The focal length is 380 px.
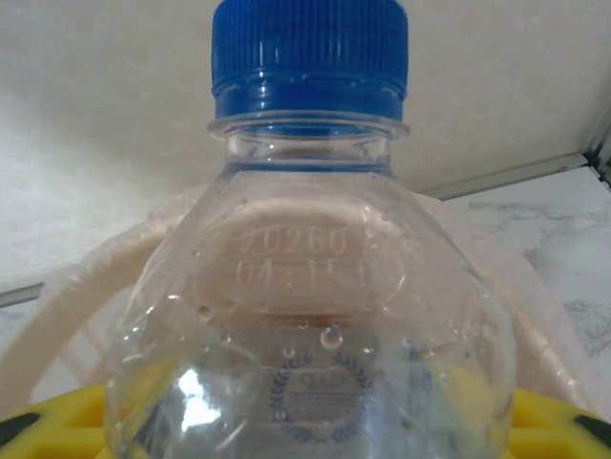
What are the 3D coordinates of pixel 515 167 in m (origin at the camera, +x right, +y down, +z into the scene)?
(0.312, -0.096, 0.555)

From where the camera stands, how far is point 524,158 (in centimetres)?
54.4

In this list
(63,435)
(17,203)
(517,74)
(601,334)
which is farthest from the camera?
(17,203)

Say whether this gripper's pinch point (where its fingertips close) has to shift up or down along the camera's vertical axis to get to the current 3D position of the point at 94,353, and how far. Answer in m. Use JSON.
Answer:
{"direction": "down", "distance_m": 0.034}

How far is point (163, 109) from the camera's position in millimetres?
401

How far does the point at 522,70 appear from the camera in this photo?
42.6 cm

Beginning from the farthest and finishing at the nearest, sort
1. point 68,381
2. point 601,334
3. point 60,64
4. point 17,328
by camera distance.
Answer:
1. point 601,334
2. point 60,64
3. point 68,381
4. point 17,328

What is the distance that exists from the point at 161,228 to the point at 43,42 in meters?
0.26

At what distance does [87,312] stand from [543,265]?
481mm

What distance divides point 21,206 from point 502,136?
64.3 cm

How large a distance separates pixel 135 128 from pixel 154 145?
0.03 meters

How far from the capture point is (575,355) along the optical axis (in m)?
0.13

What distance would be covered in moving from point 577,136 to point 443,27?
29.5 cm

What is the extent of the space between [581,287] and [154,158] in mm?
526

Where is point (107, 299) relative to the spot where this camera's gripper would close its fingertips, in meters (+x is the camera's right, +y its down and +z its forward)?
(-0.113, 0.002, 0.120)

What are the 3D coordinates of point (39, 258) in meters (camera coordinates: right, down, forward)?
(-0.412, 0.040, 0.576)

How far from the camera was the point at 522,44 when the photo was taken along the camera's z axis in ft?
1.31

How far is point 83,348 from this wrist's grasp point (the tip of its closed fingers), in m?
0.17

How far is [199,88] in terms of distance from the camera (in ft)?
1.27

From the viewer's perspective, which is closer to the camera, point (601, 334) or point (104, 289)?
point (104, 289)

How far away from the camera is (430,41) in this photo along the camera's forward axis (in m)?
0.38

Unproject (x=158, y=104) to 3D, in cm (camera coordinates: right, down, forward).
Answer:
(-15.6, -13.5, 39.5)

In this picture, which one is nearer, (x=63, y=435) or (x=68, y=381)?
(x=63, y=435)

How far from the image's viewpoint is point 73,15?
0.32 m

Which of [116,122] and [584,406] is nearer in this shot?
[584,406]

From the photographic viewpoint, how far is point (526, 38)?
39.5 centimetres

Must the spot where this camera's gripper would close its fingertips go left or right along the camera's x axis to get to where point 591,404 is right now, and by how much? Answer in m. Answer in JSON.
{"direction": "right", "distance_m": 0.093}
